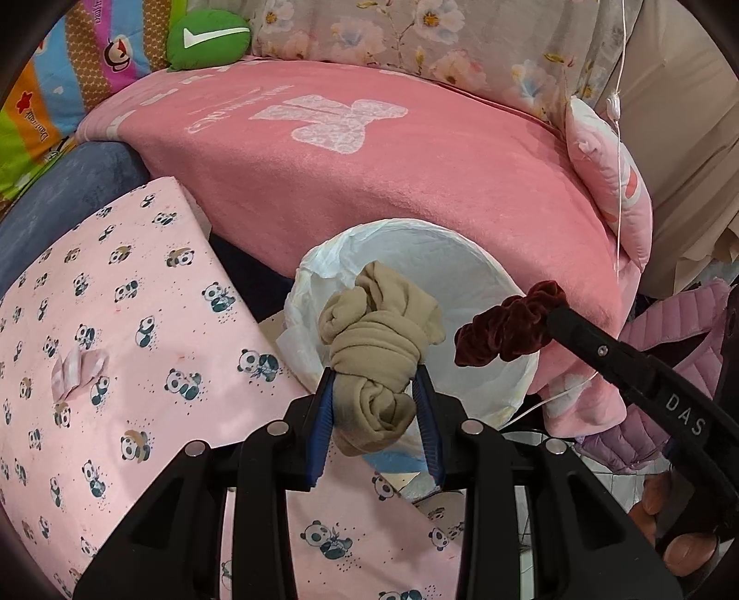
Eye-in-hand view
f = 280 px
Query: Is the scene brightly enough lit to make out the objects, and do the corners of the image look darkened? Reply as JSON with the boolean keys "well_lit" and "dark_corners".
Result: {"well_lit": true, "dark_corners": true}
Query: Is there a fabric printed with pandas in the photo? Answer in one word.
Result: Yes
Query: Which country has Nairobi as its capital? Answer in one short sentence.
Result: Nairobi is the capital of Kenya.
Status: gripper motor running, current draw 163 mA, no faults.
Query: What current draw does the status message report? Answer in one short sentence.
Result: The reported current draw is 163 mA.
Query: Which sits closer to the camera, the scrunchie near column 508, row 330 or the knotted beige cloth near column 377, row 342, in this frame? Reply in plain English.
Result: It looks like the knotted beige cloth is nearer.
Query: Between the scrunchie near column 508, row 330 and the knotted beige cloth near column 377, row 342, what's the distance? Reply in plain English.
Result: Around 73 millimeters.
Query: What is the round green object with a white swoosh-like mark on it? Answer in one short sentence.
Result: It is a cushion.
